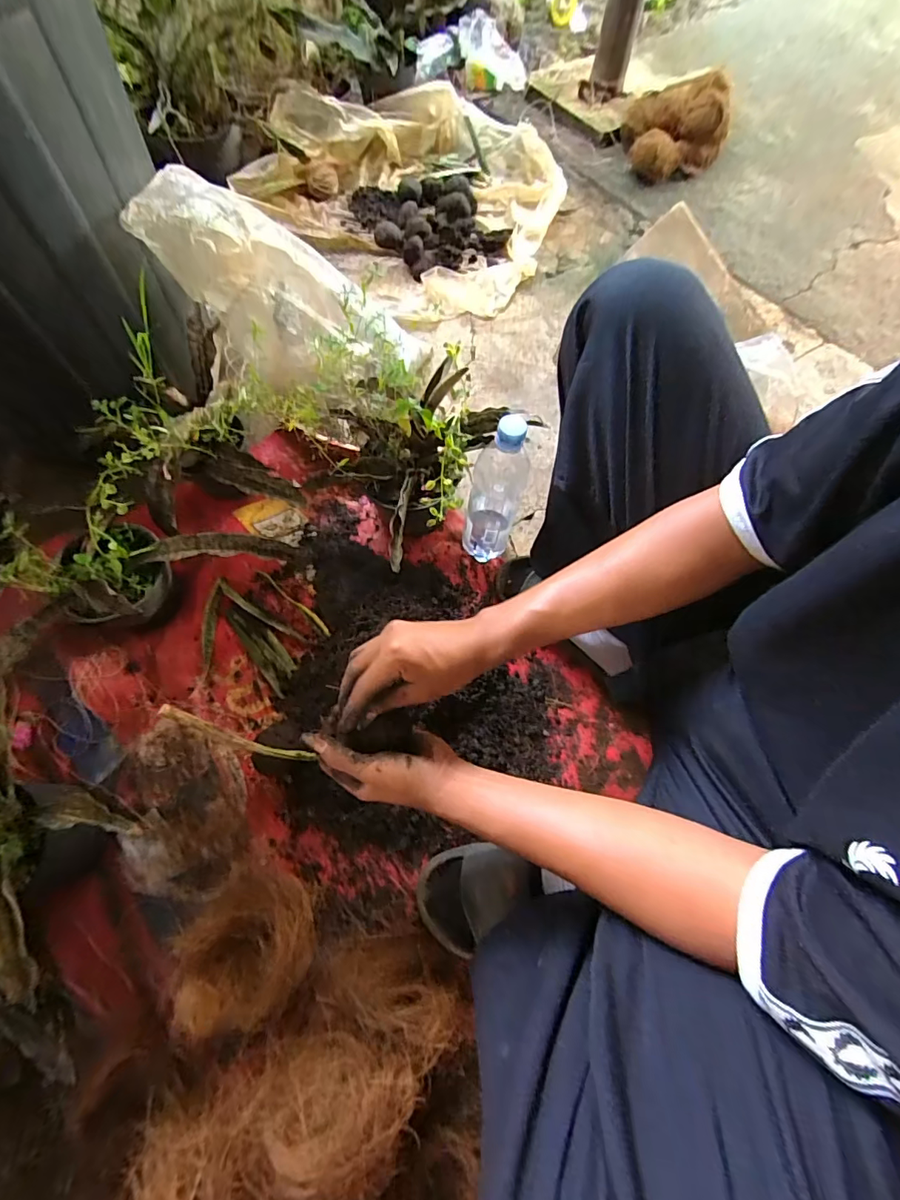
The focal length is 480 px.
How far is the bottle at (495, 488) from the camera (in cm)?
62.5
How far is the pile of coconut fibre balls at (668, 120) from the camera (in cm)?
107.7
